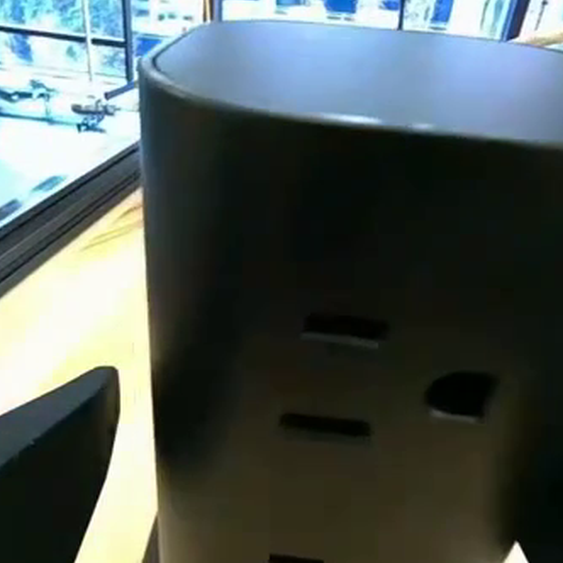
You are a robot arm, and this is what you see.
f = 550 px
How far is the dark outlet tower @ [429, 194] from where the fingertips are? About 0.065 metres from the dark outlet tower @ [429, 194].
